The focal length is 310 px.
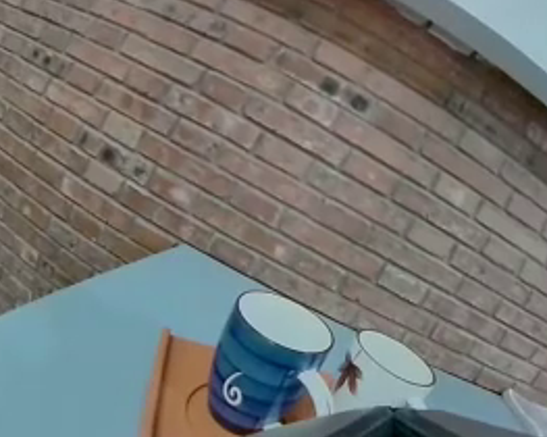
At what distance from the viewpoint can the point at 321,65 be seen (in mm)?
631

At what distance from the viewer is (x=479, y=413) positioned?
0.461 metres

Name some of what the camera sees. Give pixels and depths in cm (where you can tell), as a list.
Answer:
- white cup (383, 365)
- blue cup (258, 365): 18.5 cm

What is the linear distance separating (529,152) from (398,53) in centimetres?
36.8

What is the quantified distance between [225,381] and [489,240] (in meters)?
0.631

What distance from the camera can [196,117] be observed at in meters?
0.691

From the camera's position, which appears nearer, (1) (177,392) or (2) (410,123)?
(1) (177,392)

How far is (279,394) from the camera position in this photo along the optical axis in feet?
0.614

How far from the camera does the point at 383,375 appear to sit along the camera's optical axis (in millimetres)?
201

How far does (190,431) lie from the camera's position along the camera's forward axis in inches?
7.52

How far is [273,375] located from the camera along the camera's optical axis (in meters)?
0.183

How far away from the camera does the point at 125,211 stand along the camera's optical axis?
0.739 m

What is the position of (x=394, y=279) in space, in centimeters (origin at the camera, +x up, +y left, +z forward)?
(-13.0, -25.1, 62.3)

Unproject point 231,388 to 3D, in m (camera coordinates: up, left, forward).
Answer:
(-0.108, 0.032, 0.193)

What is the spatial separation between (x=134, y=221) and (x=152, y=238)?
0.059 metres

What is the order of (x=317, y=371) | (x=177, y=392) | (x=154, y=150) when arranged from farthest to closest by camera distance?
(x=154, y=150)
(x=177, y=392)
(x=317, y=371)

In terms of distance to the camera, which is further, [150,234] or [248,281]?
[150,234]
